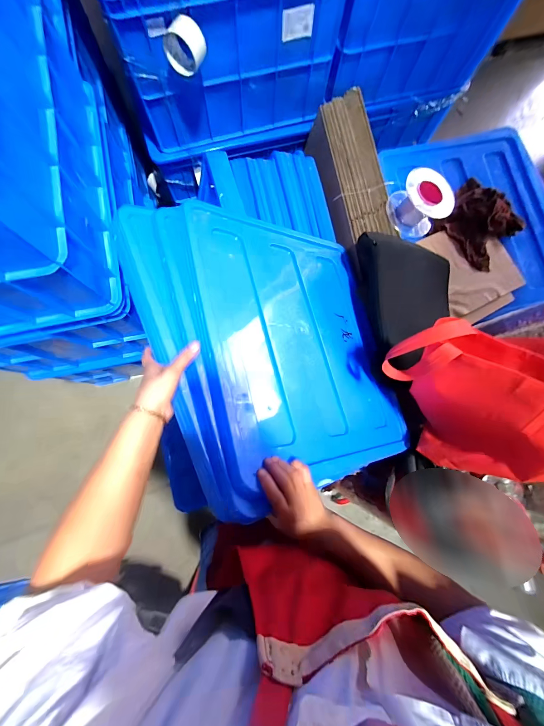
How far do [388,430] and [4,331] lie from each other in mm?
846

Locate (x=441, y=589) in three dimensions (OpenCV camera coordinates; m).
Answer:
(0.212, 0.283, 0.359)

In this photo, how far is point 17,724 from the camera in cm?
18.0

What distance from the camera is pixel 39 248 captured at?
1.304 ft

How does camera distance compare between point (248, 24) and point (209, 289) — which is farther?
point (248, 24)

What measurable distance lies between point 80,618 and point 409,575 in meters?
0.371

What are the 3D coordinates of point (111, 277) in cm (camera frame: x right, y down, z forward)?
(-33.5, -17.7, 59.8)

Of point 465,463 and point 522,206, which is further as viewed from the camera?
point 522,206

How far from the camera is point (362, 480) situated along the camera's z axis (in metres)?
0.884

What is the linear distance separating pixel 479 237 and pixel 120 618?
43.79 inches

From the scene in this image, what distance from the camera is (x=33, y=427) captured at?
135.3 cm

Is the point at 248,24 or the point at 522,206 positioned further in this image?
the point at 522,206

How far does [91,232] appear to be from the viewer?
1.839ft

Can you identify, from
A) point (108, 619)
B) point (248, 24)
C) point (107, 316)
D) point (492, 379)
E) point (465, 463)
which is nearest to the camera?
point (108, 619)

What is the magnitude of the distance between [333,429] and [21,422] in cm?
148.0

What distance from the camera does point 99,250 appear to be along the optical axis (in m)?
0.578

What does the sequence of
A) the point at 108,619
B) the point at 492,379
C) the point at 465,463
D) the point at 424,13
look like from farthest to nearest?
the point at 424,13 > the point at 465,463 > the point at 492,379 > the point at 108,619

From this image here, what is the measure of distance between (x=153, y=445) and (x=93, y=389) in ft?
4.372

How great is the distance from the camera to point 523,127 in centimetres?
169.1

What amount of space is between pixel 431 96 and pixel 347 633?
5.007ft

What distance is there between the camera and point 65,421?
1435mm

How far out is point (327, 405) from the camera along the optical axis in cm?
58.5

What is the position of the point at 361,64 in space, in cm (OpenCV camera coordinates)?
(27.2, -90.5, 87.2)
